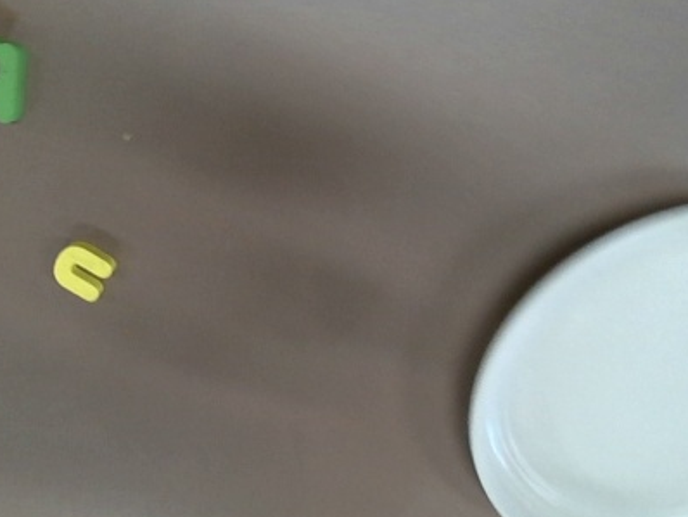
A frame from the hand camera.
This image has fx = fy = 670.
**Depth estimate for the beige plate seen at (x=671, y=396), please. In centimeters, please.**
Depth: 32.8 cm.

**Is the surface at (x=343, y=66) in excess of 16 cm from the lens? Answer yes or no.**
yes

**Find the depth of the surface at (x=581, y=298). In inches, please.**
12.1 in, roughly.

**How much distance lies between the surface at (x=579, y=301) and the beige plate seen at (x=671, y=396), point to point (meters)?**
I'd say 0.072 m.

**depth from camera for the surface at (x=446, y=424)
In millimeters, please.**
Roughly 337 mm from the viewpoint.

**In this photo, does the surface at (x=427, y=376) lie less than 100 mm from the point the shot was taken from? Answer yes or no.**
no

